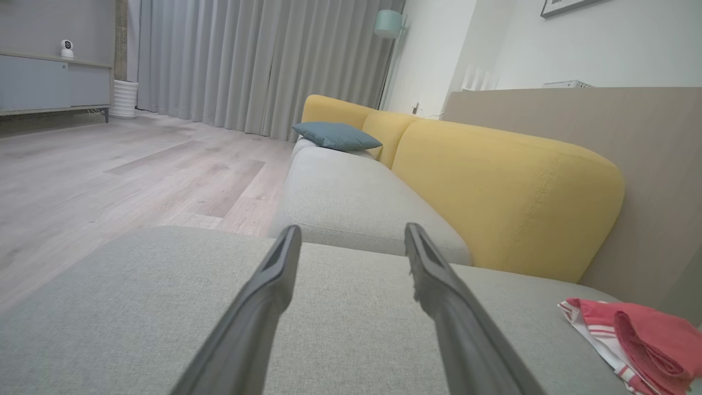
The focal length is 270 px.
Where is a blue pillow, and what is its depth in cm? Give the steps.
Pixel: (336, 136)
Edge pixels: (293, 129), (382, 143)
Span in the image = sqrt((382 - 293)**2 + (143 - 129)**2) = 90 px
Physical span ~ 63.1 cm
Depth = focal length * physical span / span in the image = 270 * 63.1 / 90 = 189.3 cm
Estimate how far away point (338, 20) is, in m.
3.271
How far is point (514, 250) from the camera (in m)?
0.710
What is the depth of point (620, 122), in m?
0.757
